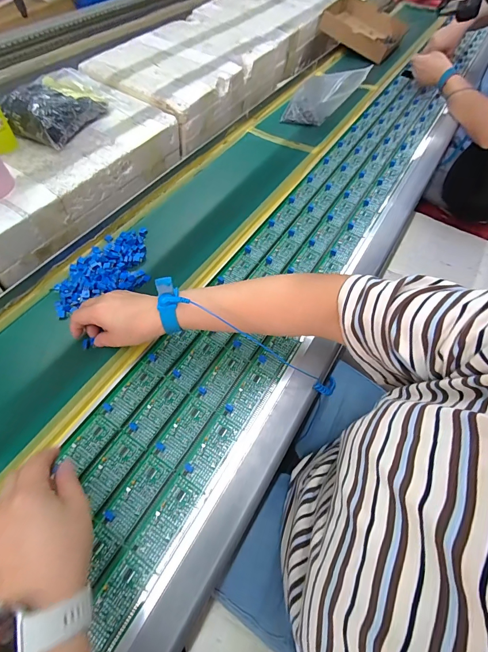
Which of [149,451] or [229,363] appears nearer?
[149,451]

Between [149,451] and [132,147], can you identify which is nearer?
[149,451]

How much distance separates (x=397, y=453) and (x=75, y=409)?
34.0 cm

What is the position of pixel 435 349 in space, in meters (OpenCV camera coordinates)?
(0.161, 0.020, 0.282)

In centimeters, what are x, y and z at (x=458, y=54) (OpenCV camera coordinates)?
(72.4, -91.6, 112.3)

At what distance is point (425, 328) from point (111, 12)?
4.802 feet

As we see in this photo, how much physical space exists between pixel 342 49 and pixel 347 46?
1.5 cm

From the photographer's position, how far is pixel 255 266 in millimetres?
534

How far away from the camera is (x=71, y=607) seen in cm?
21.2

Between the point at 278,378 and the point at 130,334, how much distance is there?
0.19m

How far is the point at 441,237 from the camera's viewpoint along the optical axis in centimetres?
91.3

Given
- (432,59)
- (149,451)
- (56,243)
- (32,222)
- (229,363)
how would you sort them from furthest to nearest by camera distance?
(432,59), (56,243), (32,222), (229,363), (149,451)

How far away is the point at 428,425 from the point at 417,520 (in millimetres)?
66

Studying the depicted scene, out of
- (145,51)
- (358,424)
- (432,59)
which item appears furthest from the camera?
(432,59)

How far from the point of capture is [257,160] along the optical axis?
68.8 centimetres

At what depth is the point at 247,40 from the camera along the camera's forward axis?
0.83 meters

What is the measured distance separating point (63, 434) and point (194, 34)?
981mm

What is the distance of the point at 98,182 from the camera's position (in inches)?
21.76

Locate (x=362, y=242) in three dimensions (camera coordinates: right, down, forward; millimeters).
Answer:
(203, -143, 569)

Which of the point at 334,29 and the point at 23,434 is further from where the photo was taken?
the point at 334,29

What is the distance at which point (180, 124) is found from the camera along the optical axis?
0.67 meters

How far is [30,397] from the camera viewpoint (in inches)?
15.50

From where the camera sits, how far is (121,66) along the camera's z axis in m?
0.69
